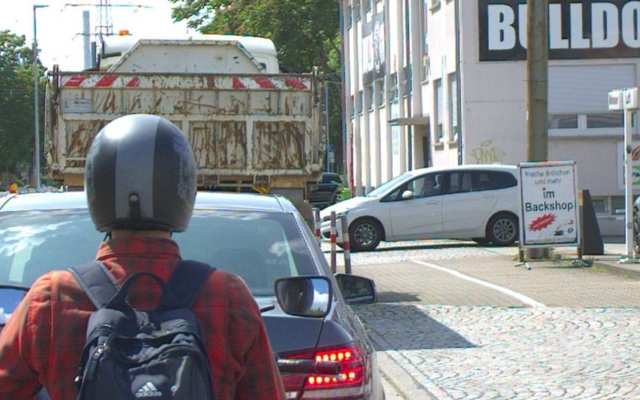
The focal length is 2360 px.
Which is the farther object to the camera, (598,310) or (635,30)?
(635,30)

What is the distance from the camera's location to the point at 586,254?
119 feet

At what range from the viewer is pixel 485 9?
49724 millimetres

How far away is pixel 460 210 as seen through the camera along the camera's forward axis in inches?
1827

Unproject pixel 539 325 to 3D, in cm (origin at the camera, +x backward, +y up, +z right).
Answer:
(-2266, -119, 209)

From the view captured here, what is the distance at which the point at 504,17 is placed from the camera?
49.8 metres

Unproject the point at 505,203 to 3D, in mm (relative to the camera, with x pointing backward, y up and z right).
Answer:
(-46611, -79, 3649)

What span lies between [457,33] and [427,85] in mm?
8750

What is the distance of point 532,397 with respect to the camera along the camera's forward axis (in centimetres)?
1601

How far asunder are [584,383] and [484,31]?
3342cm

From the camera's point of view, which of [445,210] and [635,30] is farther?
[635,30]

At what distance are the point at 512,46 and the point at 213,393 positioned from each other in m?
45.5

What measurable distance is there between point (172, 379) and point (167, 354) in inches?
5.4

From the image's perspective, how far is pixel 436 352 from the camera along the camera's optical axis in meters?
19.9

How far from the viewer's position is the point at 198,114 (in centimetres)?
2155

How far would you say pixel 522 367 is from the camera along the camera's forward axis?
18.0 m

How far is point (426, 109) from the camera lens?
6398cm

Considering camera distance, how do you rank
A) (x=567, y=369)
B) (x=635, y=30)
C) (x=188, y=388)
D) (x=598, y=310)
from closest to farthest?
(x=188, y=388) < (x=567, y=369) < (x=598, y=310) < (x=635, y=30)

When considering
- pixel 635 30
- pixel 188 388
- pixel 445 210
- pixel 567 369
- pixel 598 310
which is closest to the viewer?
pixel 188 388

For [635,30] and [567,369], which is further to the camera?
[635,30]

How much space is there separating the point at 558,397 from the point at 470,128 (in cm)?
3725

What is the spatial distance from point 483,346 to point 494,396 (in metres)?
4.73

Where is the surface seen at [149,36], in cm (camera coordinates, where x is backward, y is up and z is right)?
(-2815, 194, -203)
